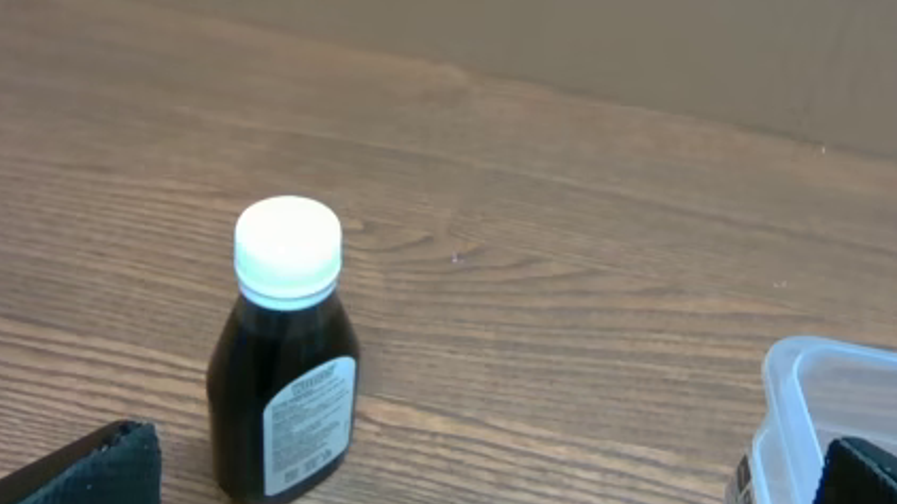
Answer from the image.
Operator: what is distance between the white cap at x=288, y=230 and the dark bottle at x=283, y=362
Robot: Best guess: 40 millimetres.
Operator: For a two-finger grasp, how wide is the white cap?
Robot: Somewhere near 28 millimetres.
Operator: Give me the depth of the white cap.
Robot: Close to 195 millimetres.
